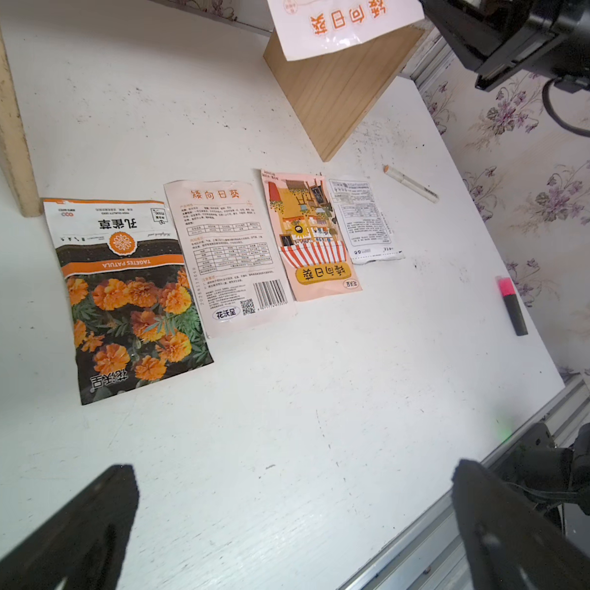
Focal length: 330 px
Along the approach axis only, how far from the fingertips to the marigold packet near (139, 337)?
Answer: 7.4 in
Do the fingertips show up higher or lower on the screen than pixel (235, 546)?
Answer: higher
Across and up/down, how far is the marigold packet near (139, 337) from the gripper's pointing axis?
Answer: 5.6 in to the left, then 3.2 in down
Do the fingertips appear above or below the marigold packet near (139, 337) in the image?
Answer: below
